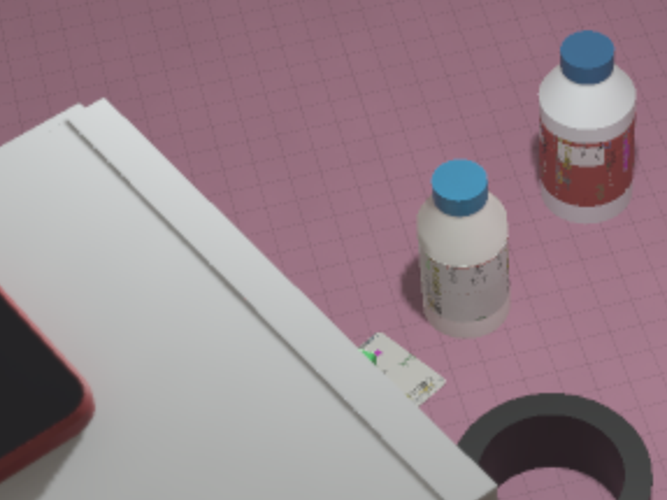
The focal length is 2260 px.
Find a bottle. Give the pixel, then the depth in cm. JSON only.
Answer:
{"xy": [463, 252], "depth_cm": 121.7}

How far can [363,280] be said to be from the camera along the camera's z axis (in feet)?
4.29

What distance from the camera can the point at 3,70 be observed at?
144.3cm

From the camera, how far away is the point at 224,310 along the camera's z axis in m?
0.64

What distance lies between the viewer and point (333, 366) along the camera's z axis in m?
0.62

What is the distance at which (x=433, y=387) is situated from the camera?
49.25 inches

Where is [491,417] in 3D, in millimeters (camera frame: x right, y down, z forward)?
(82, 87, 1176)

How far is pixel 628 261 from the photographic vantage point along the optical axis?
1.30m

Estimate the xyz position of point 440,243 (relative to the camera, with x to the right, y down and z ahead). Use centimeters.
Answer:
(5.7, -0.4, 121.9)

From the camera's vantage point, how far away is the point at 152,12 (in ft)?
4.81

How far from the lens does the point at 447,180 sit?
120.9cm
